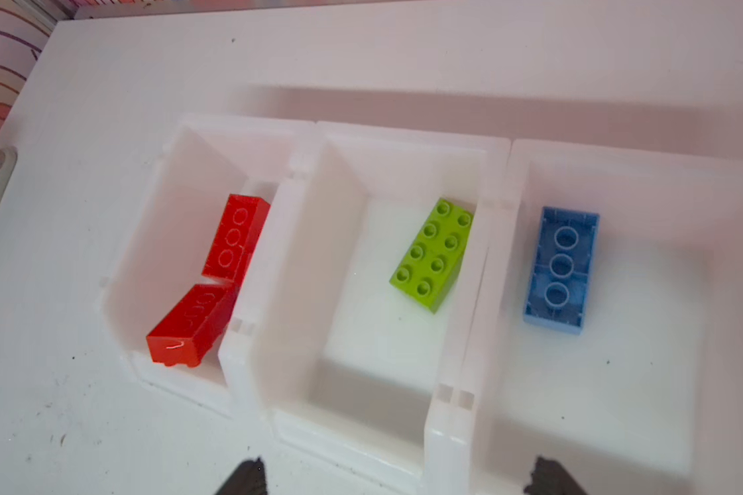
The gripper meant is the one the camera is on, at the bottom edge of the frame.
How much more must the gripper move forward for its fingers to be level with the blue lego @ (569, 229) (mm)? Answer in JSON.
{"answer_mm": 168}
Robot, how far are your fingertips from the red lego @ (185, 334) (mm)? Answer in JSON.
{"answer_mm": 228}
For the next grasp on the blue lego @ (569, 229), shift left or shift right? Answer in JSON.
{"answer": "right"}
